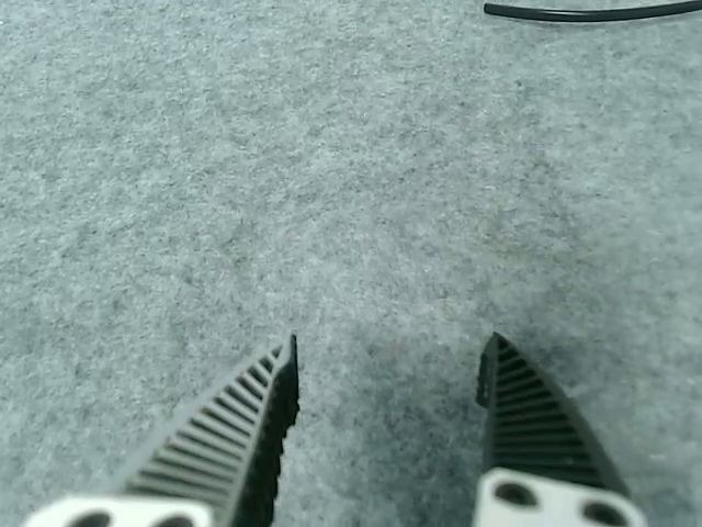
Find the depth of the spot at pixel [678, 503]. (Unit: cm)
14.6
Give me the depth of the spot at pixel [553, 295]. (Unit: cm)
18.3
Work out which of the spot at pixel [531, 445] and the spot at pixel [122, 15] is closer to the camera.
spot at pixel [531, 445]
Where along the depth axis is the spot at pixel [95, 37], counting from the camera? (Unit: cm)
30.1
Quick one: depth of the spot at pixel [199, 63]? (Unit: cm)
27.5
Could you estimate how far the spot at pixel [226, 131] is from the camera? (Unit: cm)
24.6
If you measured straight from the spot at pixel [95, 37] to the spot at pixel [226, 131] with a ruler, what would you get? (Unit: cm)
12.9
